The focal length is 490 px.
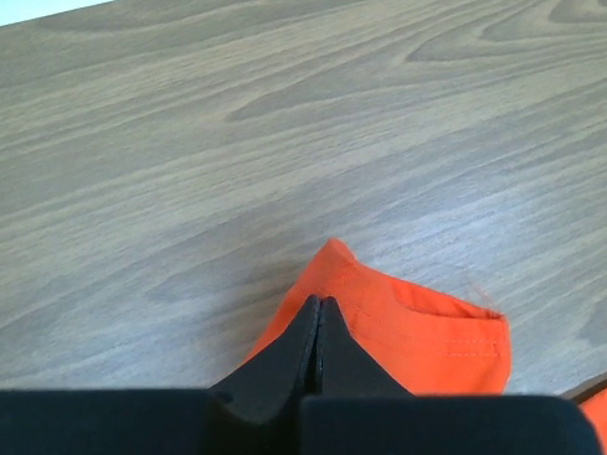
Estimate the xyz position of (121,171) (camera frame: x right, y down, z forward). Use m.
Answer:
(-0.084, -0.026, 0.233)

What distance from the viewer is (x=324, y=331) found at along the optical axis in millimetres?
111

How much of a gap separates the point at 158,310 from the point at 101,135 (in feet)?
0.280

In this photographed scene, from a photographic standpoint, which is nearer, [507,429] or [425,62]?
[507,429]

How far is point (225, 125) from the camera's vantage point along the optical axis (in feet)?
0.790

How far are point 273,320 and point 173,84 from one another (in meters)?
0.123

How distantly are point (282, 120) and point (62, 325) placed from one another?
0.453 feet

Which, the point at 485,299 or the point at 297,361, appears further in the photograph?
the point at 485,299

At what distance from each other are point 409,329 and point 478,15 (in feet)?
0.575

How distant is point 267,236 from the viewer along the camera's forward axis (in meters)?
0.236

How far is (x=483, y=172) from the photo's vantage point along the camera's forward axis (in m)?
0.252

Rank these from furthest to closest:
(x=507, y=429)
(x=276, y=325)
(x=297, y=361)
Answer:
1. (x=276, y=325)
2. (x=297, y=361)
3. (x=507, y=429)

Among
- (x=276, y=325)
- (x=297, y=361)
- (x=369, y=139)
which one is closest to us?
(x=297, y=361)

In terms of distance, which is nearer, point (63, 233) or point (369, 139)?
point (63, 233)

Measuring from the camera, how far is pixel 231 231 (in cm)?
23.4

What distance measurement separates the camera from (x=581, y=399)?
242mm

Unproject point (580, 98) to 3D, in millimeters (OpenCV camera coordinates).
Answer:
(156, -73, 264)

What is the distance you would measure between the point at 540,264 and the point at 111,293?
215 mm

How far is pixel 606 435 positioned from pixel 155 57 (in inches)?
11.82

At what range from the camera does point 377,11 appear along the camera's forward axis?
25.7 cm

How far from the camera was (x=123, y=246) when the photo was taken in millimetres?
228

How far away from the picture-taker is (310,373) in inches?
3.59

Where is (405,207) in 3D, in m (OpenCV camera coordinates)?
(0.052, -0.010, 0.245)
